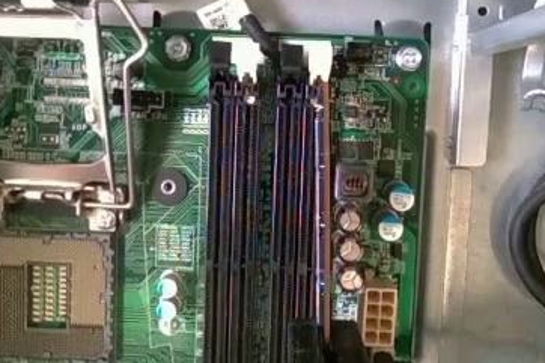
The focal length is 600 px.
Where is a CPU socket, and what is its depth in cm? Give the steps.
Location: (50, 300)
Opposite edges: (46, 358), (49, 234)
Size in the image = √((49 − 46)² + (358 − 234)²) = 124 px
True size ≈ 4.0 cm
Distance from the camera = focal length × true size ÷ size in the image = 600 × 4.0 ÷ 124 = 19.4 cm
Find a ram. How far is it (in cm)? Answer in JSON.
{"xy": [327, 223], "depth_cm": 18.1}
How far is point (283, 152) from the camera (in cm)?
18.3
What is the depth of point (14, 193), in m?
0.184
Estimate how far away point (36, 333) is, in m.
0.191
